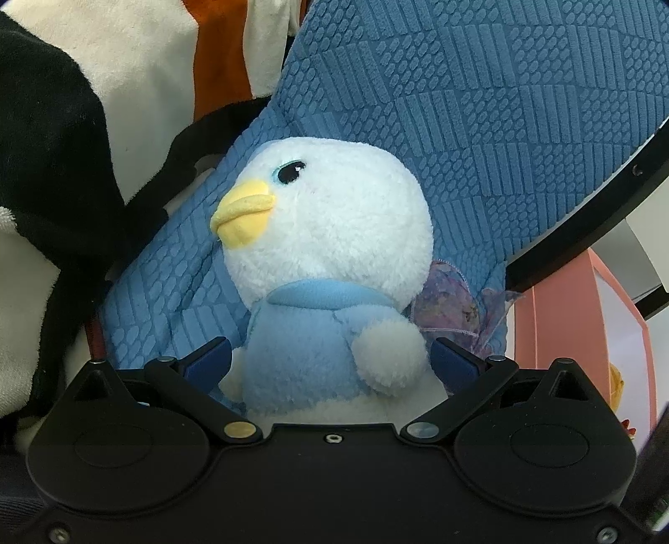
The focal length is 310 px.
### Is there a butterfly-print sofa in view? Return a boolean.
false

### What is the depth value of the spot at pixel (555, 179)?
0.285 m

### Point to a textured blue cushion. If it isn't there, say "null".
(481, 105)

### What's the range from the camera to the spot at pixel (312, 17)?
0.231 m

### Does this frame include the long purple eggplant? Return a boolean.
false

